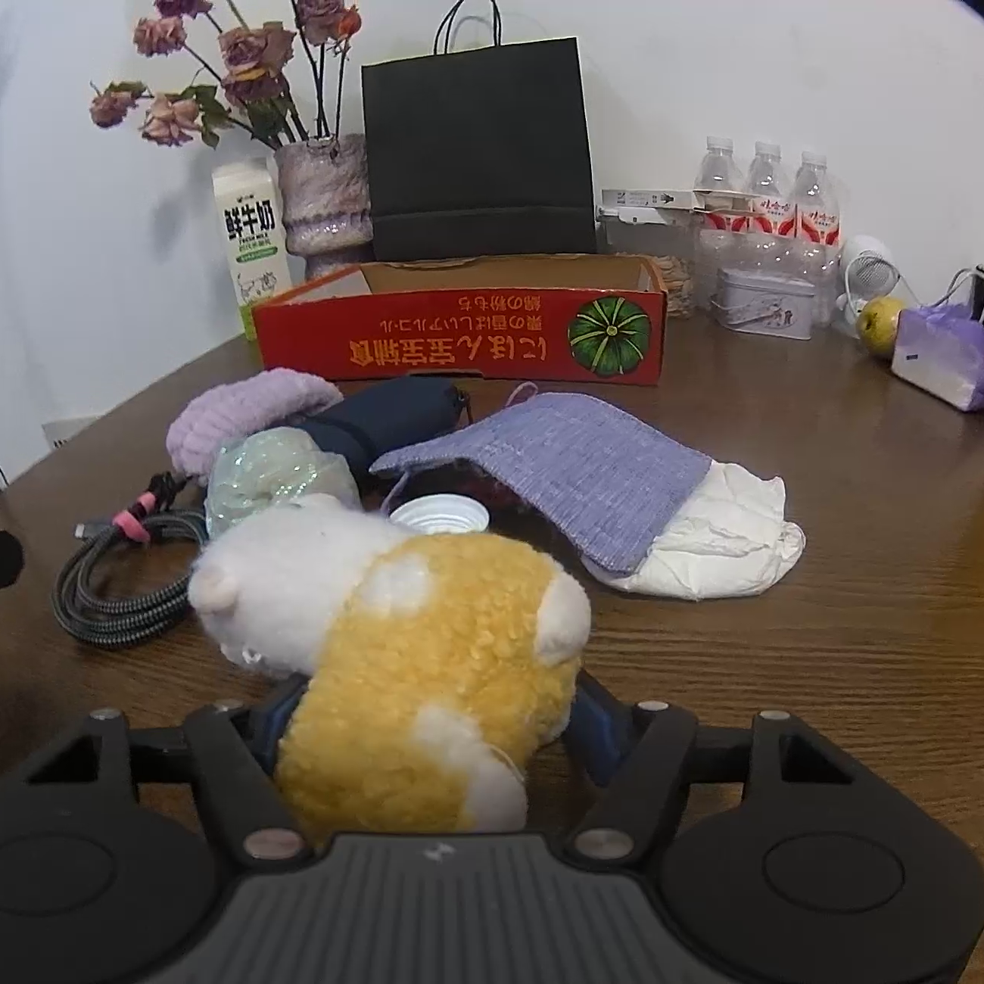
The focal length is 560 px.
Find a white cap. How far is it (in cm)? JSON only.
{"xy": [462, 510], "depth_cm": 23.0}
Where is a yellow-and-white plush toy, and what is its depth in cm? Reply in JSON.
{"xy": [441, 650], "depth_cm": 10.3}
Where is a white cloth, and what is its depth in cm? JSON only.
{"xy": [727, 544], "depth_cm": 19.4}
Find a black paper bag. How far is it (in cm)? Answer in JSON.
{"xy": [479, 155], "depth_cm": 50.2}
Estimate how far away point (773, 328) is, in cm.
49.1
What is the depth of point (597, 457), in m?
0.227
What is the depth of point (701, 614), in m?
0.192
